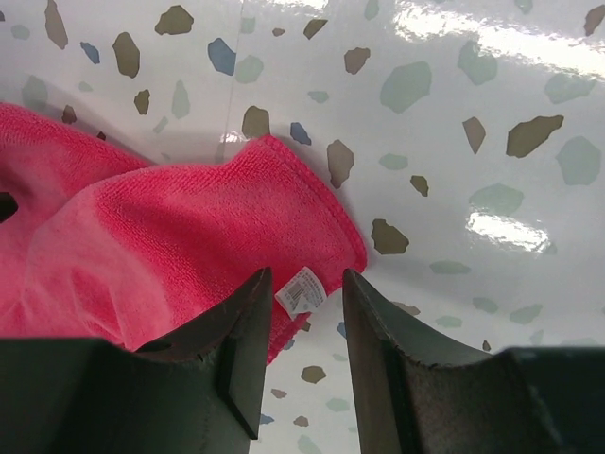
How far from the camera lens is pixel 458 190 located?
152 mm

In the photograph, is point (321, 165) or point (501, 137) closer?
point (501, 137)

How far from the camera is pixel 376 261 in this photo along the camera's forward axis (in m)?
0.175

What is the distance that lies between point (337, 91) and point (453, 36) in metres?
0.046

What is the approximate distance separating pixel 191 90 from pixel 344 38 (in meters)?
0.073

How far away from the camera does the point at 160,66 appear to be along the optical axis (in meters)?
0.169

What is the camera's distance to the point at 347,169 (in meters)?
0.162

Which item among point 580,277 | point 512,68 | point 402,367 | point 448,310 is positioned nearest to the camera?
point 402,367

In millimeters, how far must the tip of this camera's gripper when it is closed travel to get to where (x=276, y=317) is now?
25

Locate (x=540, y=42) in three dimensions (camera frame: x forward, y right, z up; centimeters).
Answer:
(12.5, 7.9, 6.5)

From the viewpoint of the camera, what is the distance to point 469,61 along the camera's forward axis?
134 millimetres

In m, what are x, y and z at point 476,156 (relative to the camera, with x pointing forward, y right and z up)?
(0.145, 0.065, 0.030)

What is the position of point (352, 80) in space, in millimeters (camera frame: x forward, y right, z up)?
(148, 17, 60)

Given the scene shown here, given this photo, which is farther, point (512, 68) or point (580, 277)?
point (580, 277)

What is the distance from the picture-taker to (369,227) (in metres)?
0.170

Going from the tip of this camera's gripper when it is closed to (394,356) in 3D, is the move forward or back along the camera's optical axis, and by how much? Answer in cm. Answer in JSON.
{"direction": "back", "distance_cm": 8.4}

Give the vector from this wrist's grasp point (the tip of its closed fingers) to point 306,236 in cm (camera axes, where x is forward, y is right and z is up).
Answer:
(1.9, 0.0, 1.6)

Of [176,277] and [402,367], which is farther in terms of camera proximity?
[176,277]

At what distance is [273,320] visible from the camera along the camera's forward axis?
0.524 feet

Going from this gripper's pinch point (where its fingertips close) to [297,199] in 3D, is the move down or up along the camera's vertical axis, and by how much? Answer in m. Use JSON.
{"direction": "up", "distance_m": 0.033}

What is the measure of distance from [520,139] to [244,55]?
0.115 metres

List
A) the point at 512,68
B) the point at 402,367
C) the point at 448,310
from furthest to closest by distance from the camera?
the point at 448,310
the point at 512,68
the point at 402,367

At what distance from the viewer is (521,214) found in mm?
148

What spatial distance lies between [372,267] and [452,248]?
1.45 inches

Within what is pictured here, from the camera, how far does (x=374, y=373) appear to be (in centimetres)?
7.6

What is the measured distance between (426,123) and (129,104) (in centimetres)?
14.1

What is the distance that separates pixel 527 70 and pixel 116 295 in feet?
0.683
